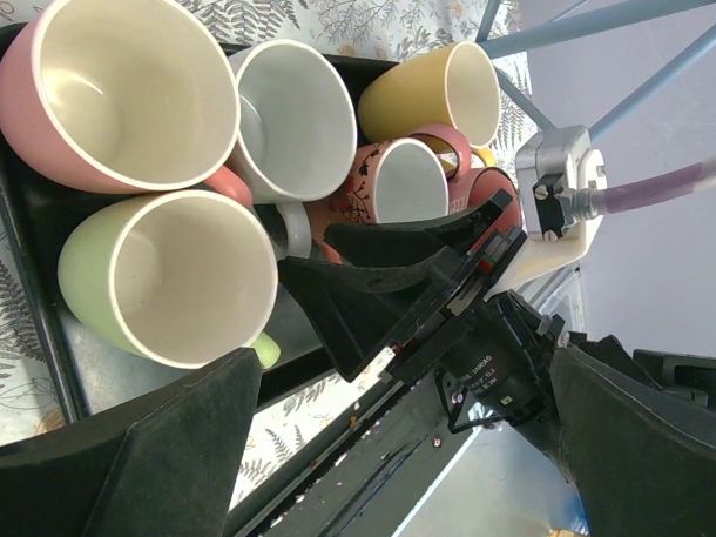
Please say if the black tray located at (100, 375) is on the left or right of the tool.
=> Left for the black tray located at (100, 375).
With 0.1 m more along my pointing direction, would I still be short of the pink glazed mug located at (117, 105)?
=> yes
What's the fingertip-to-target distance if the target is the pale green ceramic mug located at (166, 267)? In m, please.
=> The gap is 0.208 m.
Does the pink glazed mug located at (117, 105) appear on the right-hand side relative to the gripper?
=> no
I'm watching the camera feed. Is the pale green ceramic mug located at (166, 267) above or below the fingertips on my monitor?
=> The pale green ceramic mug located at (166, 267) appears above the fingertips in the picture.
